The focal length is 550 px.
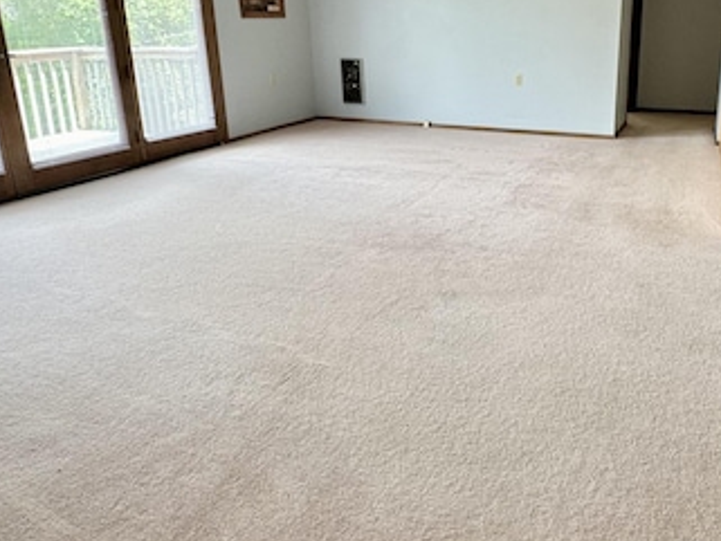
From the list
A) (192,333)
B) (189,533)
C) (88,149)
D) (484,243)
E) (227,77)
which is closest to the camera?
(189,533)

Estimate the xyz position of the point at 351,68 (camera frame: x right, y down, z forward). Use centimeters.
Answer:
(-7, -237, 617)

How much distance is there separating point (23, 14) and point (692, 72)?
6.54 m

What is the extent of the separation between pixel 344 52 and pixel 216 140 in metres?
1.78

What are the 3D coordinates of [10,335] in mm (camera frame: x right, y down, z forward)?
(-1308, 200, 2542)

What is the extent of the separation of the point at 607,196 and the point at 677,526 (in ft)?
8.31

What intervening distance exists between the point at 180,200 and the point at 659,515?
3.42 meters

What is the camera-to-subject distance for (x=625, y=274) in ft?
7.99

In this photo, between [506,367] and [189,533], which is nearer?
[189,533]

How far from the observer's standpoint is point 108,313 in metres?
2.62

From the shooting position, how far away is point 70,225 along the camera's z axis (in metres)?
3.68

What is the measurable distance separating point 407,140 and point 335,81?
63.8 inches

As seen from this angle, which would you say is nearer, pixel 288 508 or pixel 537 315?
pixel 288 508

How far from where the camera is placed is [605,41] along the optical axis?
4560mm

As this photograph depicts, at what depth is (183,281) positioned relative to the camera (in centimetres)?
283

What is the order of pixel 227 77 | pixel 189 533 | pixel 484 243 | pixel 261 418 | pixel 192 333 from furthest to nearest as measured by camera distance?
pixel 227 77 → pixel 484 243 → pixel 192 333 → pixel 261 418 → pixel 189 533

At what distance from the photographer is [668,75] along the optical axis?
19.4 ft

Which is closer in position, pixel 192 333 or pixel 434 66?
pixel 192 333

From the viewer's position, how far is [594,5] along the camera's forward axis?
4.49m

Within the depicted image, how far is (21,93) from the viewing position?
4.25 meters

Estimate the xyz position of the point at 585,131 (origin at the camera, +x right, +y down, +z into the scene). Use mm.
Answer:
(2269, -1396, 5030)

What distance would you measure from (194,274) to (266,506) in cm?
152

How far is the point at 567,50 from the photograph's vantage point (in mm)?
4794
